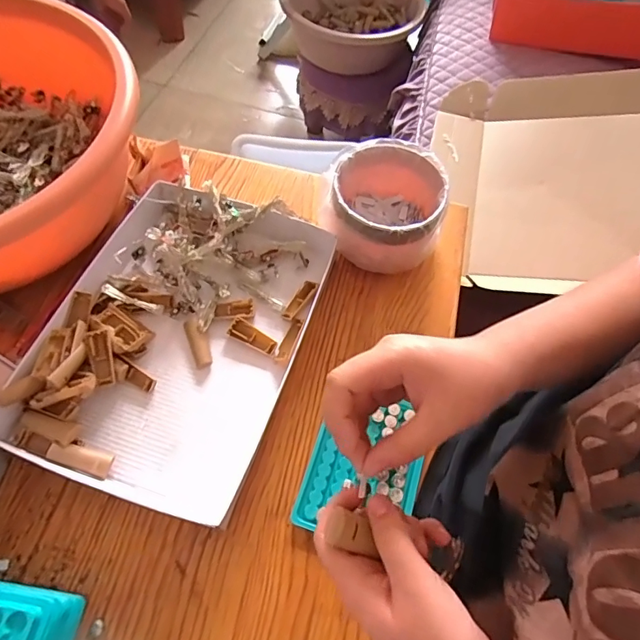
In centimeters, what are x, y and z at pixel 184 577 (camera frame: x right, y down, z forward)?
(-10.6, 20.1, 38.0)

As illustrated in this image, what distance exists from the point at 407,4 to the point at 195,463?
1.16 metres

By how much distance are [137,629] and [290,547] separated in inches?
4.87

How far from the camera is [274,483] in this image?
41.4 cm

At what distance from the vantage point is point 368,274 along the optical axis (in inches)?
19.78

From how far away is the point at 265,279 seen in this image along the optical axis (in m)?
0.50

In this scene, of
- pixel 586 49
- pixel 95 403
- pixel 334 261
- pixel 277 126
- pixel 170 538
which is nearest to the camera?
pixel 170 538

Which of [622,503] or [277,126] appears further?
[277,126]

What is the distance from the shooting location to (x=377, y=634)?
0.854ft

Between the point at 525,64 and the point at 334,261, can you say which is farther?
the point at 525,64

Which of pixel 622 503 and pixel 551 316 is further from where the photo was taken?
pixel 551 316

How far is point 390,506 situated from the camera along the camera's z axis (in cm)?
28.8

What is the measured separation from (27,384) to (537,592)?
0.41m

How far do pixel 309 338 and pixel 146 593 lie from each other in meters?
0.25

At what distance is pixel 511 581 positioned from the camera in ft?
0.97

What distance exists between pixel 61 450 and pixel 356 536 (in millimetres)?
261

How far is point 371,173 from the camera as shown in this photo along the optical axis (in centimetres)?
51.4

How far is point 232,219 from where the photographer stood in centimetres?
48.3

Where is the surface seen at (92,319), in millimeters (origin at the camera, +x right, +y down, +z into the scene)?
(-214, -1, 451)

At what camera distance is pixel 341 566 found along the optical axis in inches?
11.02

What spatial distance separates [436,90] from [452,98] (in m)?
0.09

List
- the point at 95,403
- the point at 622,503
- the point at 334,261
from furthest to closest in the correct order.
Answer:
1. the point at 334,261
2. the point at 95,403
3. the point at 622,503

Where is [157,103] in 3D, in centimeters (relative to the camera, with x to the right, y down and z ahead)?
(-48.5, -64.8, 139.0)
